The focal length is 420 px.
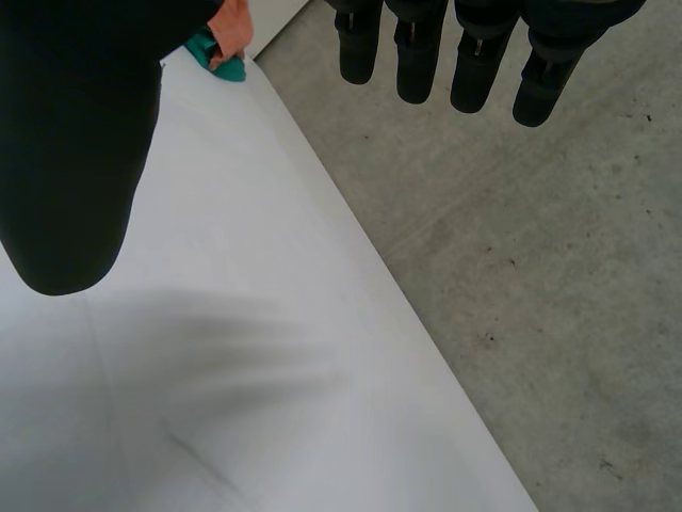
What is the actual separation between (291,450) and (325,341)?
0.411ft

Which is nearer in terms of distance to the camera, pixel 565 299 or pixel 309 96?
pixel 565 299

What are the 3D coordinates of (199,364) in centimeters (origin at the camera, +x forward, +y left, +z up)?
(23.2, 7.6, -6.2)

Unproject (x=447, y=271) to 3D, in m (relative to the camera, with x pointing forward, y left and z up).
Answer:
(0.669, -0.174, -0.030)

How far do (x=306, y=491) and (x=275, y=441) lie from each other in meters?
0.032

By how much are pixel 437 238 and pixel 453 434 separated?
318 millimetres

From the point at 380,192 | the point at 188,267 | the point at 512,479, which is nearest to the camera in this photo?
the point at 188,267

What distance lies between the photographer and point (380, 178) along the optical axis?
75.8 centimetres

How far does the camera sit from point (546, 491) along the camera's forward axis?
552 millimetres

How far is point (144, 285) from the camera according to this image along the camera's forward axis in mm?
237

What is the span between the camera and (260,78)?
2.776ft

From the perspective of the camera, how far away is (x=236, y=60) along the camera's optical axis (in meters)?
0.637

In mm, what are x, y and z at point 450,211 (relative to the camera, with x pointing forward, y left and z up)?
(684, -184, 66)

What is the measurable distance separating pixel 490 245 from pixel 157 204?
503 millimetres

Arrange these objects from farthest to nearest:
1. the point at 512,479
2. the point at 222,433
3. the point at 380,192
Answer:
the point at 380,192, the point at 512,479, the point at 222,433

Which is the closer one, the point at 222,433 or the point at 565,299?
the point at 222,433

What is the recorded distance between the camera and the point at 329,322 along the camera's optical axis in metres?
0.391

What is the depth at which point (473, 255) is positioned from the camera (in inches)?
25.73

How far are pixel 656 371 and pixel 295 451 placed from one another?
0.502 m

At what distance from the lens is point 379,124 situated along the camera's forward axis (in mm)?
778

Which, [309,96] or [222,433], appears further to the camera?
[309,96]

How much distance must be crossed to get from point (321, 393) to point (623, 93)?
0.600 metres

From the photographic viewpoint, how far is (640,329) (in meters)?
0.533
